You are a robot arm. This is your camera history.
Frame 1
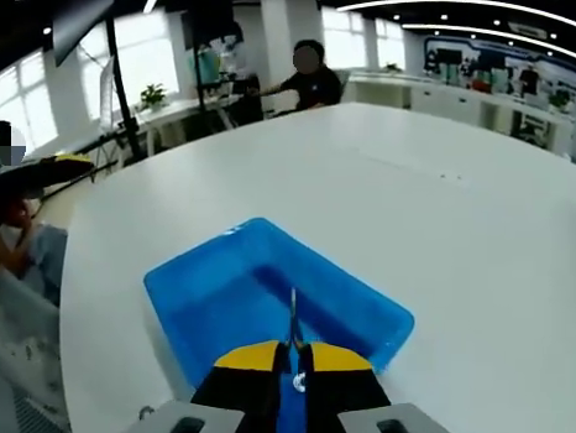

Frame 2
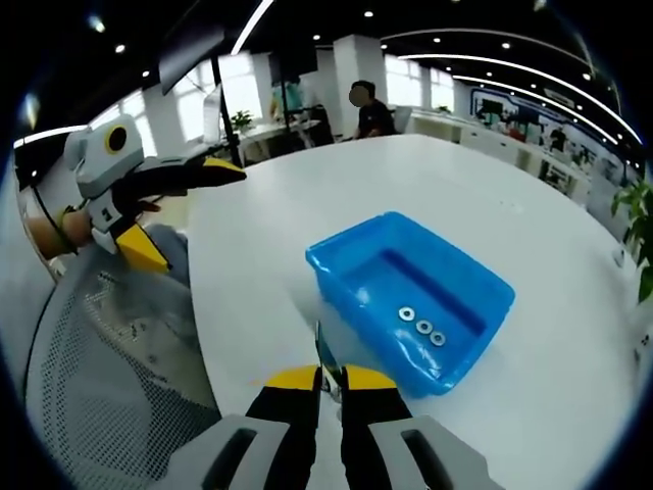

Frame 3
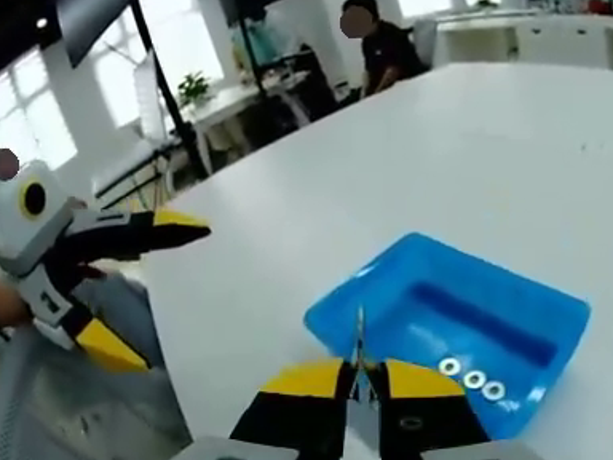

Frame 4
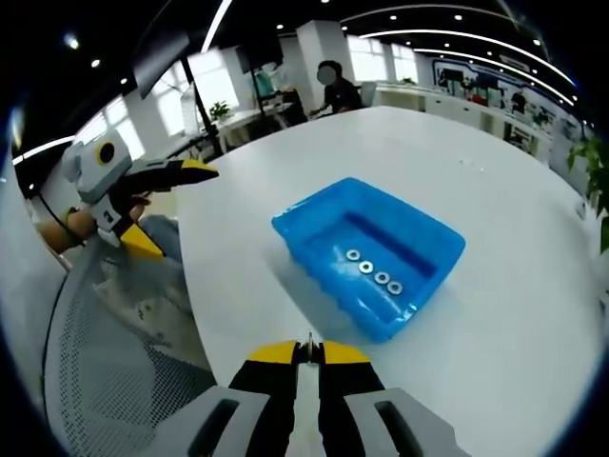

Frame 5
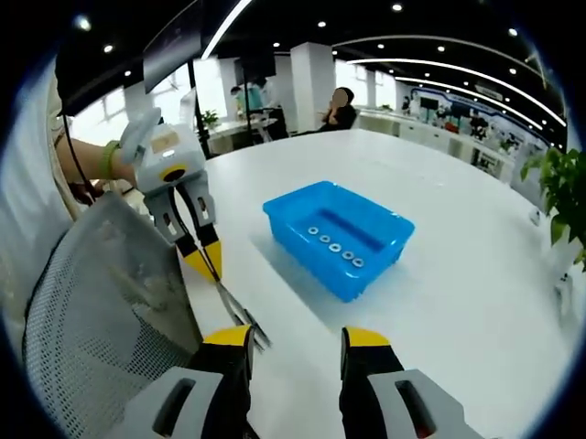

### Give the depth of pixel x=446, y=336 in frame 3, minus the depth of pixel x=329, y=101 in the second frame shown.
-316.4 cm.

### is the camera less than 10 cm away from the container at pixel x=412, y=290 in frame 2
No.

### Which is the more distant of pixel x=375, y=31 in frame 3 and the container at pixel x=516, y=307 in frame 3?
Pixel x=375, y=31 in frame 3.

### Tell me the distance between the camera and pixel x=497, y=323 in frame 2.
~12.2 cm.

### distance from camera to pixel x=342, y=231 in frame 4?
~25.4 cm.

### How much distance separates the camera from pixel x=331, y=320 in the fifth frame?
~17.9 cm.

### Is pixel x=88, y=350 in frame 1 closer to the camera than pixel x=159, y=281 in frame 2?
Yes.

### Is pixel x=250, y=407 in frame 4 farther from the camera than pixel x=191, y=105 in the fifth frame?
No.

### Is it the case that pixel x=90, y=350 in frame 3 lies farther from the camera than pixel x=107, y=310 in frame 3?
No.

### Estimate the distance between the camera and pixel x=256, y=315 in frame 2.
~21.6 cm.

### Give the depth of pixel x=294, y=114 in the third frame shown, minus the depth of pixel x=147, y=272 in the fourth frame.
204.6 cm.

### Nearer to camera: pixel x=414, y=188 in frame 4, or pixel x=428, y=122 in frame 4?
Pixel x=414, y=188 in frame 4.

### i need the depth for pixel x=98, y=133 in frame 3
~337.9 cm.

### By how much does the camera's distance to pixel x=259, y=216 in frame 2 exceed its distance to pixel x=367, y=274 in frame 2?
~13.9 cm.

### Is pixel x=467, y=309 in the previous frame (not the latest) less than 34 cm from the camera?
Yes.

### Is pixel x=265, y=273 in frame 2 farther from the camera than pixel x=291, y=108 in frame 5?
No.

